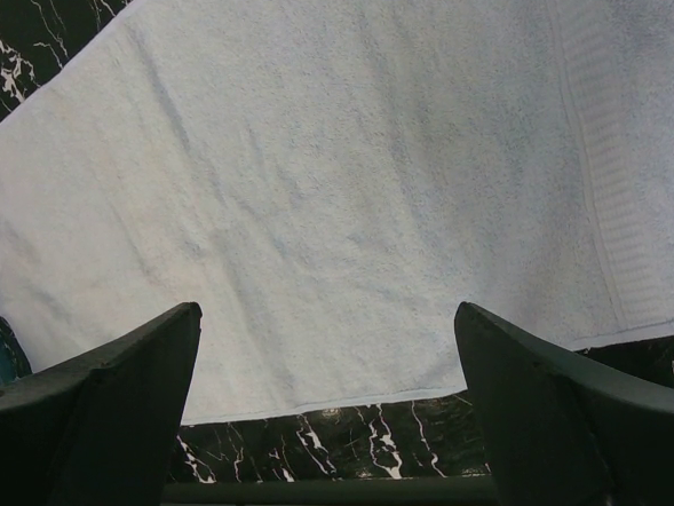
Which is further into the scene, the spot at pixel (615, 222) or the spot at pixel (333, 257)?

The spot at pixel (333, 257).

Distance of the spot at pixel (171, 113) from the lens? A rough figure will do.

Approx. 34 cm.

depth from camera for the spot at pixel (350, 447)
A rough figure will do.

Approx. 35 cm.

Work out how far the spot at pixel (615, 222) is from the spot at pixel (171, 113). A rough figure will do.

Approx. 30 cm.

